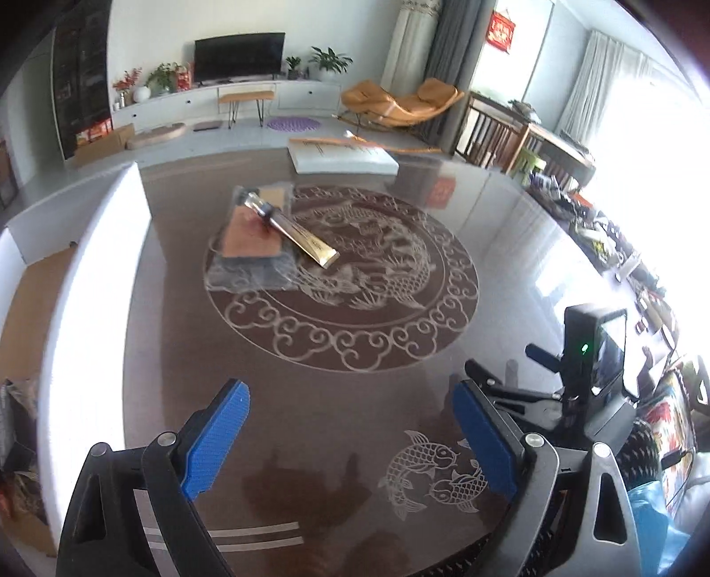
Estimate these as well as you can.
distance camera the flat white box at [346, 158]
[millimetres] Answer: Approx. 466 millimetres.
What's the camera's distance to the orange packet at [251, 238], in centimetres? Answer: Approx. 30 centimetres.
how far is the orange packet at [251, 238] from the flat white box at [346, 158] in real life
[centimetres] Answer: Approx. 29 centimetres.
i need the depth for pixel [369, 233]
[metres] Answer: Approx. 0.36 metres.
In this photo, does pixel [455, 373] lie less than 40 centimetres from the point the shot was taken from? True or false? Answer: True.
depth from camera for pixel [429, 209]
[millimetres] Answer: Approx. 445 millimetres.
